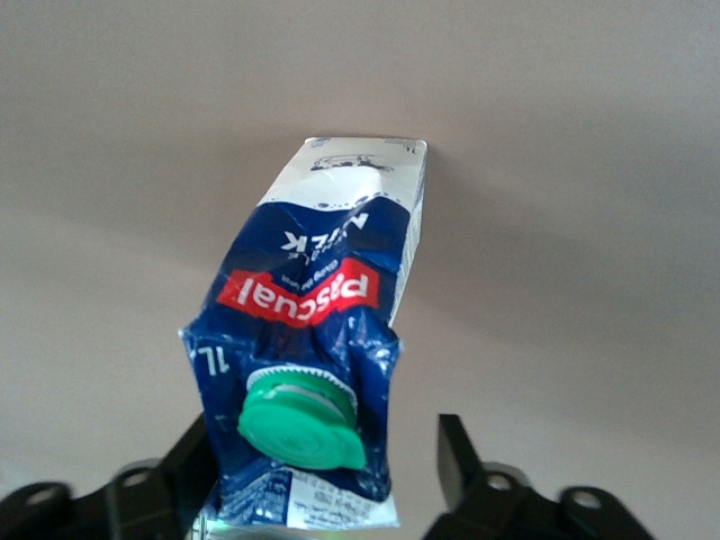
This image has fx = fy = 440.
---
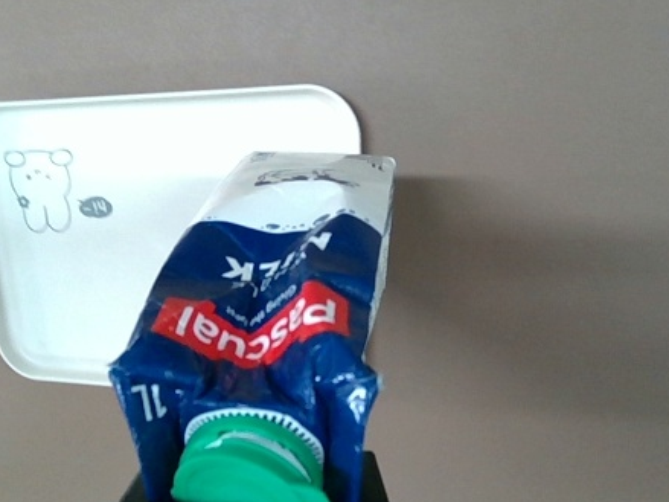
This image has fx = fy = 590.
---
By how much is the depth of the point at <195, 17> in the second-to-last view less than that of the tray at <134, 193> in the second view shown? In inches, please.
7.6
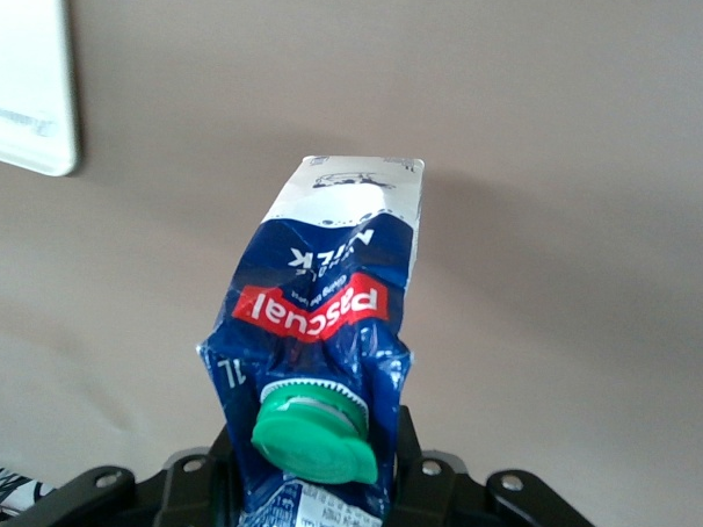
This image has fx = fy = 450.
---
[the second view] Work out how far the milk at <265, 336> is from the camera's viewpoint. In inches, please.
5.0
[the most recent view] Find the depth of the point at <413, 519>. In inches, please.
3.5
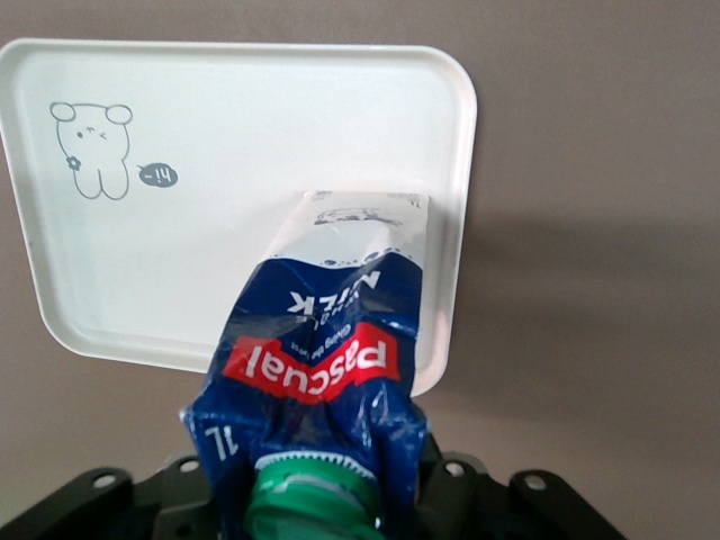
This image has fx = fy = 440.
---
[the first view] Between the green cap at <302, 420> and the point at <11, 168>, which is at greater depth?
point at <11, 168>
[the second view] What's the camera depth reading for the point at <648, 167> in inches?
14.2
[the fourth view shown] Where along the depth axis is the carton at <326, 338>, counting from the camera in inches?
5.2
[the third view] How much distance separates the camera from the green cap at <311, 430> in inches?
4.4
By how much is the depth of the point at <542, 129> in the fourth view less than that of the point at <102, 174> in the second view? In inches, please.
7.4
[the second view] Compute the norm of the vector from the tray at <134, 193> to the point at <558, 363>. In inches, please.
12.7
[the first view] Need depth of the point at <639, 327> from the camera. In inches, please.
12.2
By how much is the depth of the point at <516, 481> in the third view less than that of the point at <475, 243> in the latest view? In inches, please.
6.6
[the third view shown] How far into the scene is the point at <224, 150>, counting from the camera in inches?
16.7
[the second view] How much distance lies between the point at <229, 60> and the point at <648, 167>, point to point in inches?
10.7
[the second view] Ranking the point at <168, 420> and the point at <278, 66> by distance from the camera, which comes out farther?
point at <278, 66>
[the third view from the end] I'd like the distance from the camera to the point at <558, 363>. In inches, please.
15.6
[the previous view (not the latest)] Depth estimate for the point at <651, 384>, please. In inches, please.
16.5
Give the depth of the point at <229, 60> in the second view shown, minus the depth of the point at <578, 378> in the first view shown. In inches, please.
2.2
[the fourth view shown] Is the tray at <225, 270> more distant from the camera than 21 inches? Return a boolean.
false
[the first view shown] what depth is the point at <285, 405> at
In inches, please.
4.1
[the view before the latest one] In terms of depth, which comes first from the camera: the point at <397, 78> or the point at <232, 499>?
point at <232, 499>
